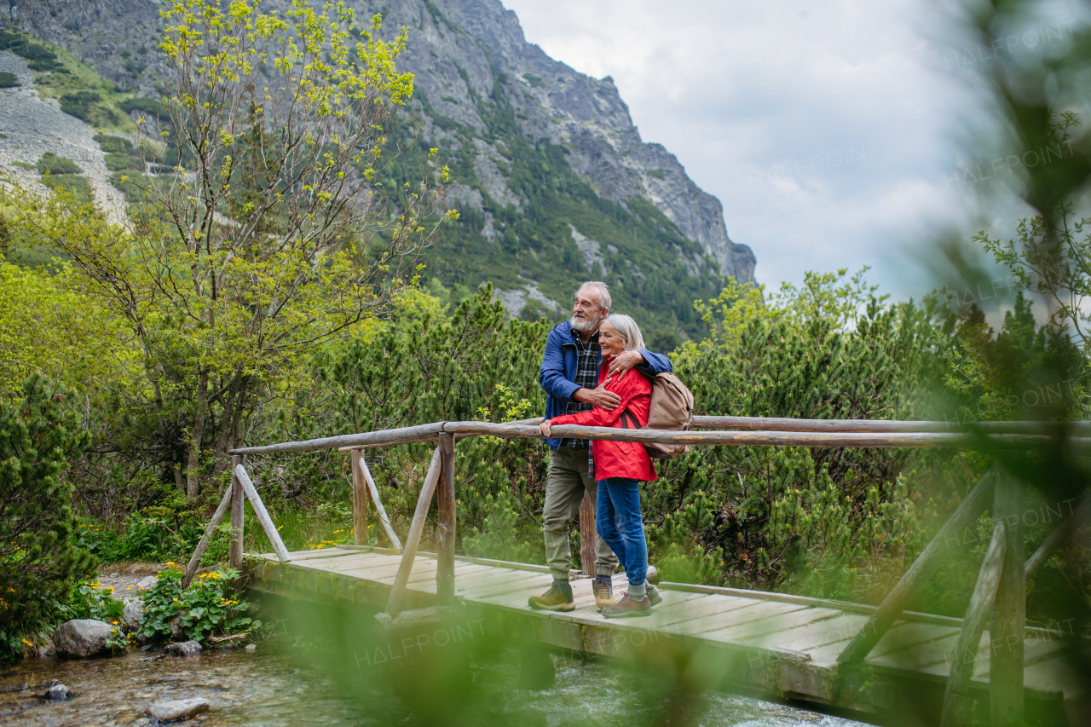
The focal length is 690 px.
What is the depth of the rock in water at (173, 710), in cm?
426.2
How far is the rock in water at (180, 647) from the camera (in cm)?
577.7
